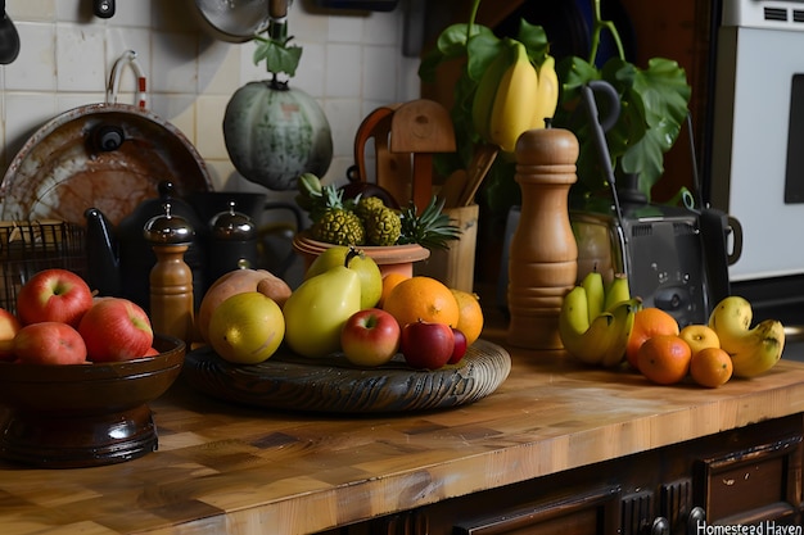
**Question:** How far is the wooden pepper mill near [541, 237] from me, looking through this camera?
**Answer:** The camera is 2.54 m from the wooden pepper mill near [541, 237].

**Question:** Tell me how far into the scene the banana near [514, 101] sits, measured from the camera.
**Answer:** That's 2.67 m.

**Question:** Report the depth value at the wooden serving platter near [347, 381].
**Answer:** 2.14 m or so.

